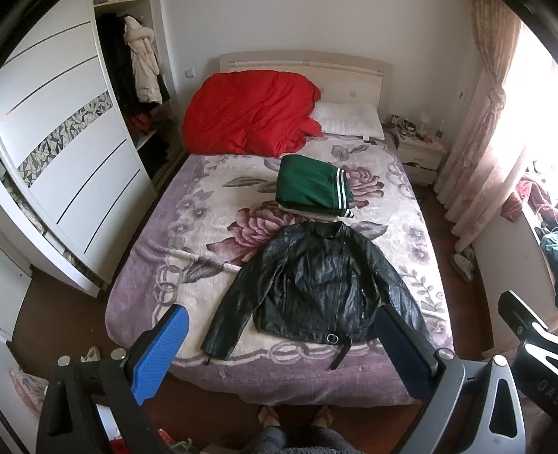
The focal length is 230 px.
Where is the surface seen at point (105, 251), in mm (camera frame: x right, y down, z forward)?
(-1270, 182, 1314)

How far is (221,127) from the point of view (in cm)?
122.4

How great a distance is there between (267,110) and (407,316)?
1212 millimetres

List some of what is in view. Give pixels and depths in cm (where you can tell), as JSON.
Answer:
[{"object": "black leather jacket", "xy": [315, 284]}, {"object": "red duvet", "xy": [249, 114], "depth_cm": 120.3}, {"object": "bed", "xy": [175, 254]}, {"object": "white wardrobe", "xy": [57, 155]}, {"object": "white pillow", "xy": [349, 119], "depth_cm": 129.6}]

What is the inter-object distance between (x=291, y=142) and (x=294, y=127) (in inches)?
4.14

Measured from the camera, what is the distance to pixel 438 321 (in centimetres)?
56.5

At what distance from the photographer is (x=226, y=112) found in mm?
1225

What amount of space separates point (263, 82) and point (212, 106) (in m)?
0.35

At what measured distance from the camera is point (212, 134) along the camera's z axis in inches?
48.66

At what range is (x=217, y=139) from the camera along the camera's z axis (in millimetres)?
1233

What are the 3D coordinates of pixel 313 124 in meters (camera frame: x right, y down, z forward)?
(0.205, -0.612, 1.256)

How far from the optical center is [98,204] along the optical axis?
1210 mm

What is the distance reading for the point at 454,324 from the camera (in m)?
1.06

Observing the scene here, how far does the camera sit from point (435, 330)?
0.55 m
